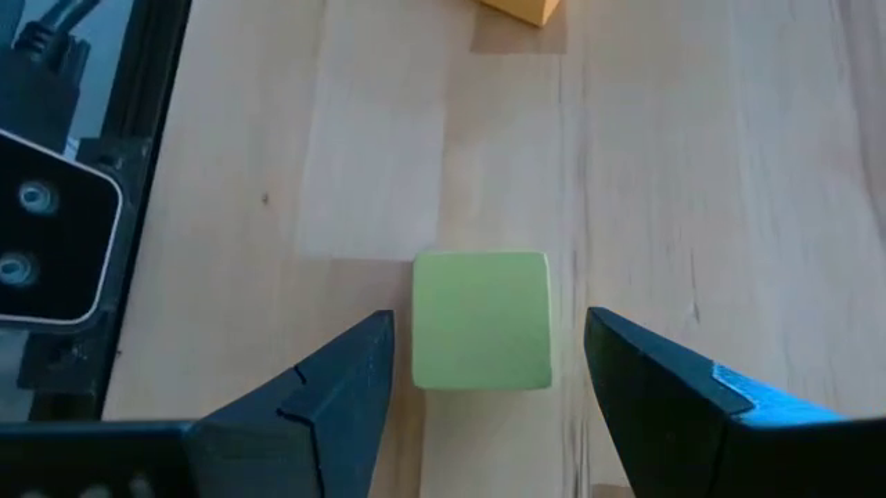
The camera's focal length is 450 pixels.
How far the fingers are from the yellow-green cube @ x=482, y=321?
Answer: 1.1 centimetres
